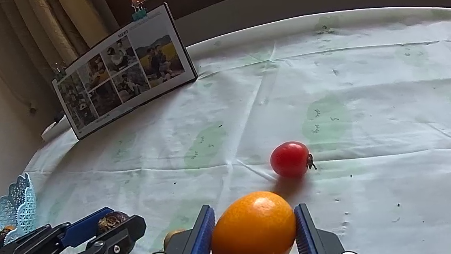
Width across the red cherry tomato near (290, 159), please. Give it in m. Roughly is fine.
Around 0.03 metres across.

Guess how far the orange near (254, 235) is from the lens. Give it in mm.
The orange near (254, 235) sits about 99 millimetres away.

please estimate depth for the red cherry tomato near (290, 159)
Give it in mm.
Depth: 176 millimetres.

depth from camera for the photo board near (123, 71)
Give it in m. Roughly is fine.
Estimated at 0.38 metres.

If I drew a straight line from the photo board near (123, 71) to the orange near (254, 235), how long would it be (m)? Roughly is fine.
approx 0.40 metres

